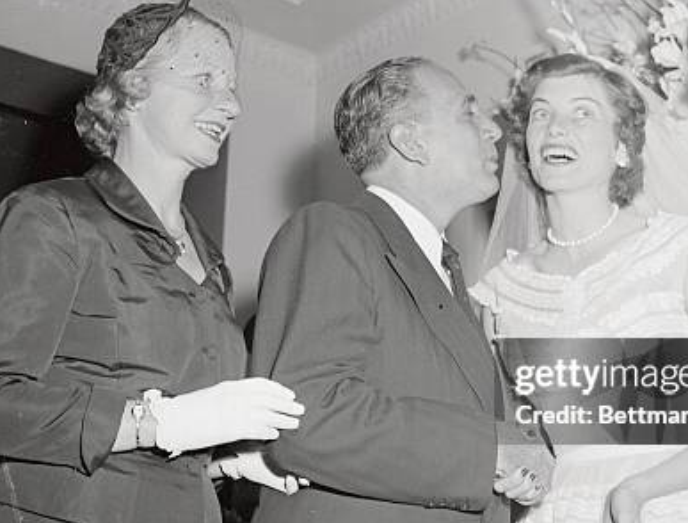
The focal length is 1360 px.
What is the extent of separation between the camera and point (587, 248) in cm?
170

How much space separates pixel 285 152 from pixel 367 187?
114mm

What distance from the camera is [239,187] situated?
1735mm

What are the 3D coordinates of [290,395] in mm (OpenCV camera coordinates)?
(-64, 161, 1644)

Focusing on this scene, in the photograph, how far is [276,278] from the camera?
169 centimetres

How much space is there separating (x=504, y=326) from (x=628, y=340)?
0.16m

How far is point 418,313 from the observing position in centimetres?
167

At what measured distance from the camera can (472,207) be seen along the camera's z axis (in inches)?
68.2

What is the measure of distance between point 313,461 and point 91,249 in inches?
14.9

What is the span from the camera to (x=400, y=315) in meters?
1.66

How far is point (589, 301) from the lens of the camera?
5.56 ft

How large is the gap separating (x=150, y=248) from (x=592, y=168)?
1.85 feet

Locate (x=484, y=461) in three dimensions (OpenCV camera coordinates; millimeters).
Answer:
(169, 241, 1639)

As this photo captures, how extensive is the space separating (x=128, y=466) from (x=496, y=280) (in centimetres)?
51

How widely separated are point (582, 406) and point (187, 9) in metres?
0.71

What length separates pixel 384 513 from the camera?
5.32 feet

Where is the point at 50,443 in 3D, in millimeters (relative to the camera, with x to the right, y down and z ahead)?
(-347, 216, 1630)

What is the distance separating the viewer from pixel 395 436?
1.62 metres
